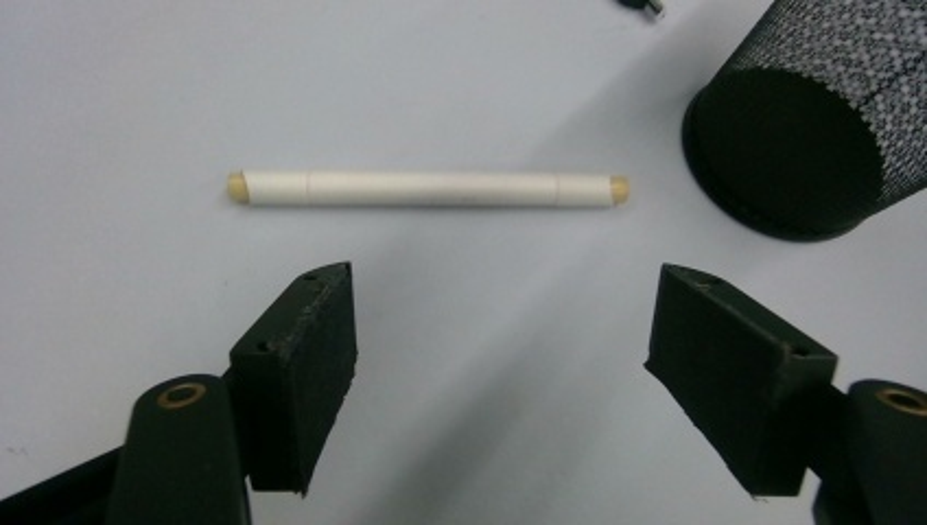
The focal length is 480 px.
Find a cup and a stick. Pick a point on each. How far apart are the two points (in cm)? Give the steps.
Cup: at (810, 121), depth ≈ 15.7 cm
Stick: at (427, 189), depth ≈ 17.3 cm
Gap in the image plane ≈ 13.0 cm
Depth gap = 17.3 − 15.7 = 1.6 cm
Total distance = √(gap in the image plane² + depth gap²) = √(13.0² + 1.6²) = 13.1 cm
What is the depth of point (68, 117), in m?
0.187
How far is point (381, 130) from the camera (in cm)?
19.3
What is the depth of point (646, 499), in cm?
15.1
